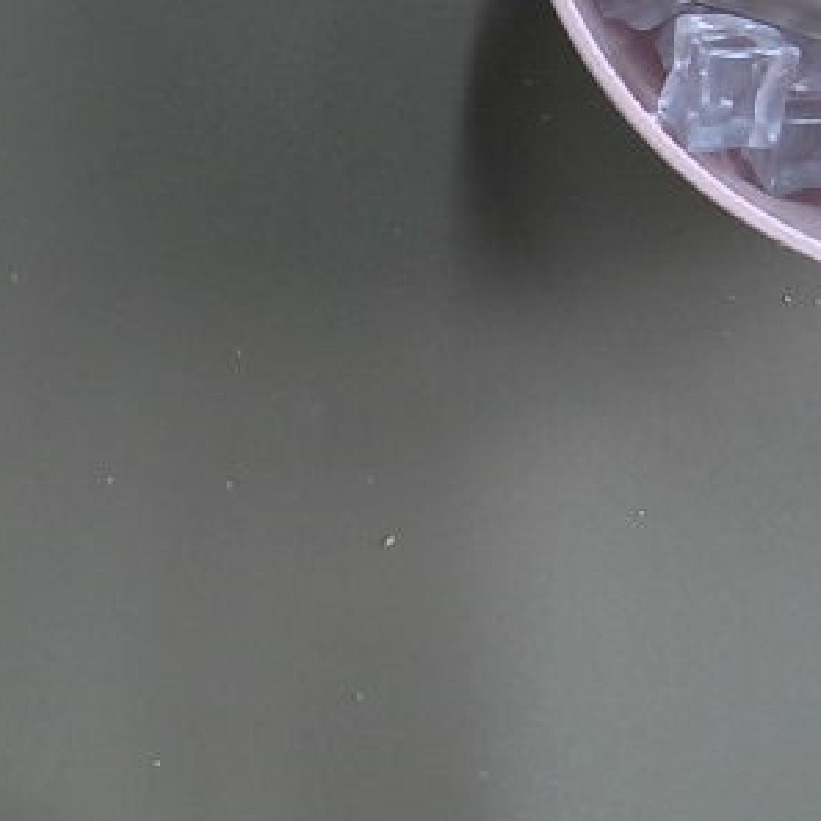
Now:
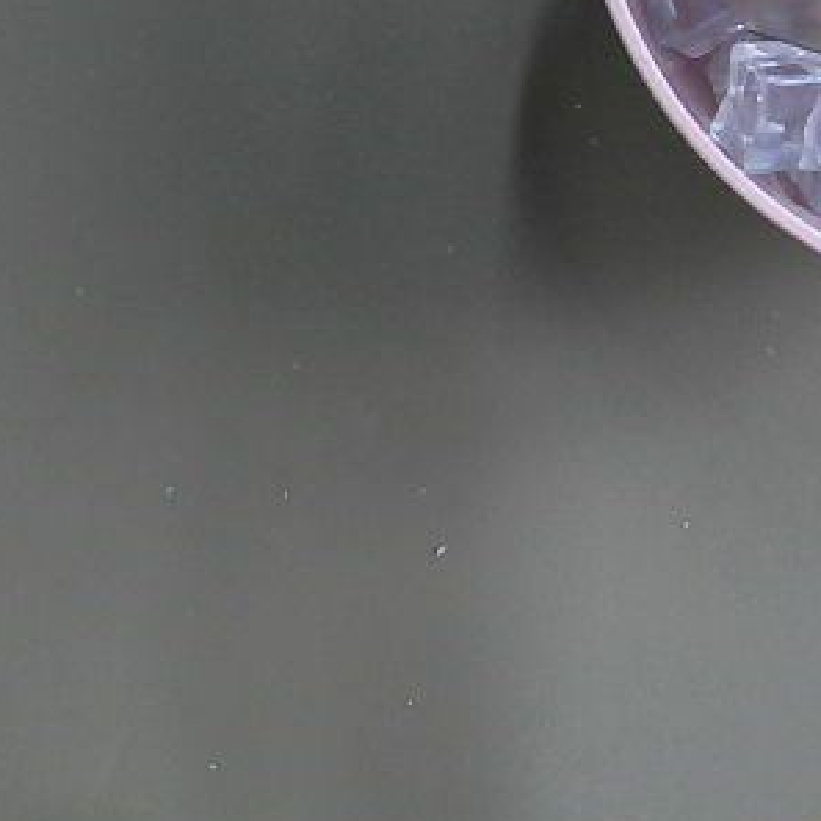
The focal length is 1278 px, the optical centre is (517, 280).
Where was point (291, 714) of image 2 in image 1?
[238, 709]
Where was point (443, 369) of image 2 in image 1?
[391, 354]
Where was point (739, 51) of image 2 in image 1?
[684, 23]
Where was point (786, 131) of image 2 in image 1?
[734, 106]
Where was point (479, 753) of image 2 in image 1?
[431, 748]
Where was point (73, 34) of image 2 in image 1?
[5, 10]
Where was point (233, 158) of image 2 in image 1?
[172, 138]
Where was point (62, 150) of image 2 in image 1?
out of view
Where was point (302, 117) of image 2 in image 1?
[243, 95]
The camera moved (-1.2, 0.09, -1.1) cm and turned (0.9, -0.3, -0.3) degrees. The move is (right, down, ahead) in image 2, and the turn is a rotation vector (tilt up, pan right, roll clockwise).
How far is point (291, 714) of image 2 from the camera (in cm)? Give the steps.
Same point in image 1: (238, 709)
Lens distortion: small
Without the rotation = (238, 709) rotated by (-0.9, 0.3, 0.3) degrees = (241, 729)
Parallax in x = 241 - 291 = -50 px
Pixels from centre = 241 - 517 = -276 px
Depth = (focal length × move right - pixels from centre × move ahead) / parallax = (1278 × (-1.2) - (-276) × (-1.1)) / (-50) = (-1533.6 - 303.6) / (-50) = -1837.2 / (-50) = 36.7 cm
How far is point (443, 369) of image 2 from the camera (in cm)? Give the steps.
Same point in image 1: (391, 354)
Lens distortion: small
Without the rotation = (391, 354) rotated by (-0.9, 0.3, 0.3) degrees = (397, 373)
Parallax in x = 397 - 443 = -46 px
Pixels from centre = 397 - 517 = -120 px
Depth = (focal length × move right - pixels from centre × move ahead) / parallax = (1278 × (-1.2) - (-120) × (-1.1)) / (-46) = (-1533.6 - 132) / (-46) = -1665.6 / (-46) = 36.2 cm
